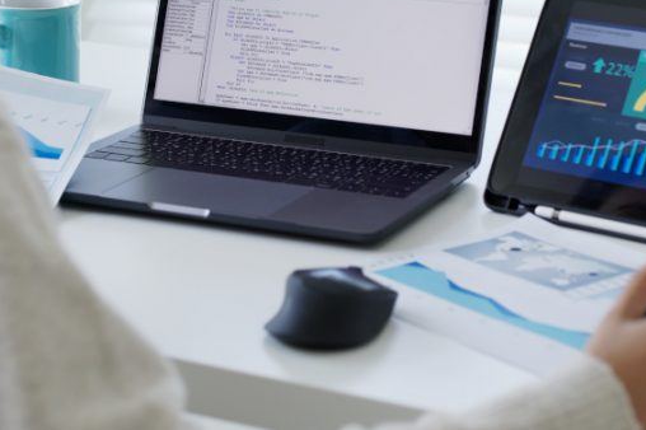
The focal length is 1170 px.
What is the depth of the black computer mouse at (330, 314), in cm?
85.4
